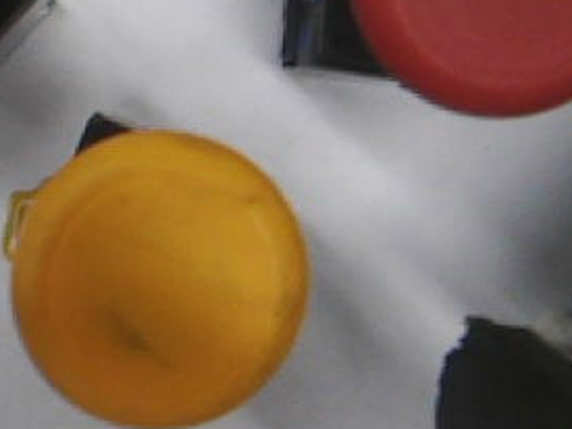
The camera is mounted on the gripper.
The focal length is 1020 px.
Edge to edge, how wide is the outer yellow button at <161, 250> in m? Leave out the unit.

0.04

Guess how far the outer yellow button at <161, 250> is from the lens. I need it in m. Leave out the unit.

0.13

